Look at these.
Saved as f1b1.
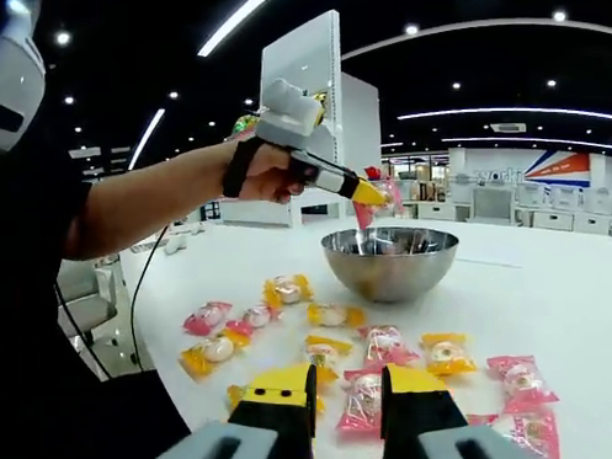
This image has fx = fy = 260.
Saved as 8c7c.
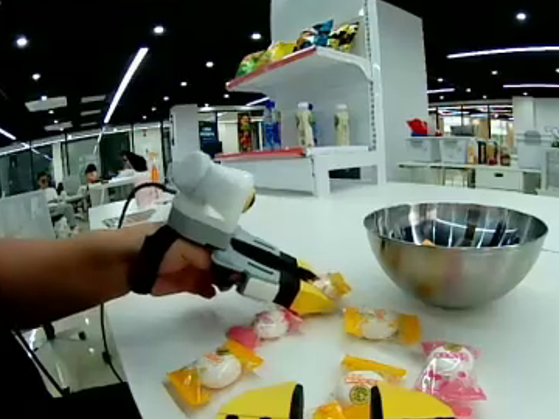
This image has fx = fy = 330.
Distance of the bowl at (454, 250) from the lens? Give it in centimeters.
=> About 22.6 centimeters
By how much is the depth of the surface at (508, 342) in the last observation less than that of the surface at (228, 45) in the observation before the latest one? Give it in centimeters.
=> 237.3 centimeters
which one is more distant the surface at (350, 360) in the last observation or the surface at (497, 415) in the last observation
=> The surface at (350, 360) in the last observation
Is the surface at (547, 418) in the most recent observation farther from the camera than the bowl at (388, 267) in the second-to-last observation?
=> No
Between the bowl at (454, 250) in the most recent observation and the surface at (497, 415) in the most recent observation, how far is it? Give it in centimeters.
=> About 13.1 centimeters
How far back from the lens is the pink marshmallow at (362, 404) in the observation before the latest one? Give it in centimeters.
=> About 15.3 centimeters
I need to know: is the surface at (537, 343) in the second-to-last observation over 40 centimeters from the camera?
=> No
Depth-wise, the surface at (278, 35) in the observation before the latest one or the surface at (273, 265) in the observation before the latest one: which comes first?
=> The surface at (273, 265) in the observation before the latest one
